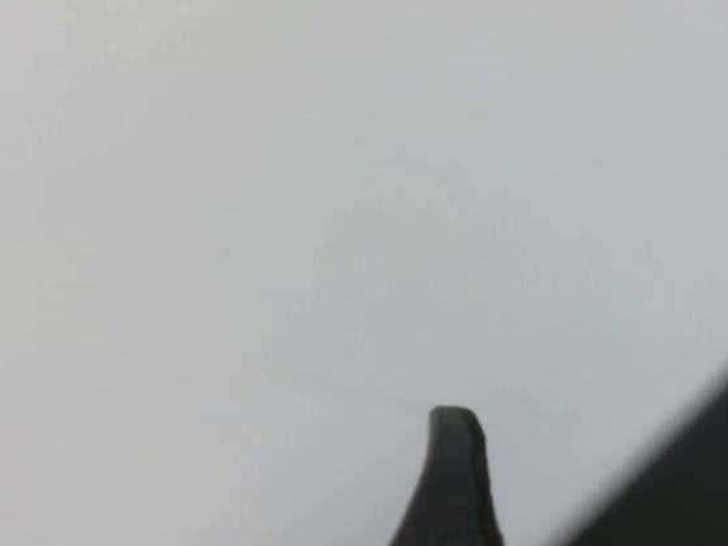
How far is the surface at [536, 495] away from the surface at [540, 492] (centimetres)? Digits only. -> 0.3
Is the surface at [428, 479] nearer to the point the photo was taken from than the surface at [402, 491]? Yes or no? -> yes
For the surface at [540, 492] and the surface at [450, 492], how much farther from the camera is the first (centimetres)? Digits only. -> 42.2
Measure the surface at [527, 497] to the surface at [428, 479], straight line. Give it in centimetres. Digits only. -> 44.5
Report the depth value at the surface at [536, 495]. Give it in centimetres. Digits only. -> 50.6
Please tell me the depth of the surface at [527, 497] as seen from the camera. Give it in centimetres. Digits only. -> 50.5
